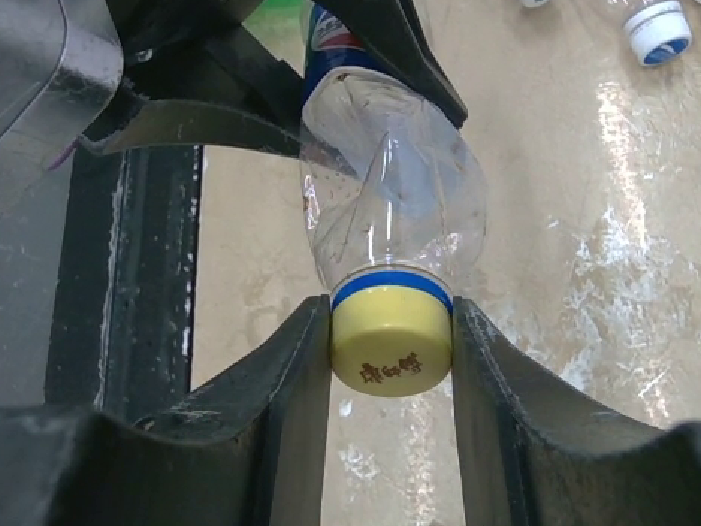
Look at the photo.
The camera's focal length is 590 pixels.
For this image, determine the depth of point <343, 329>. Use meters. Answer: 0.134
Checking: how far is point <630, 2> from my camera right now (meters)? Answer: 0.316
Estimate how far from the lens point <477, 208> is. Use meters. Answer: 0.166
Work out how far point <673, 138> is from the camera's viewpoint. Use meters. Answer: 0.316
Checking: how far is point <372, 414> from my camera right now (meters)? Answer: 0.345
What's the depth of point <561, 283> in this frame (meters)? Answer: 0.322
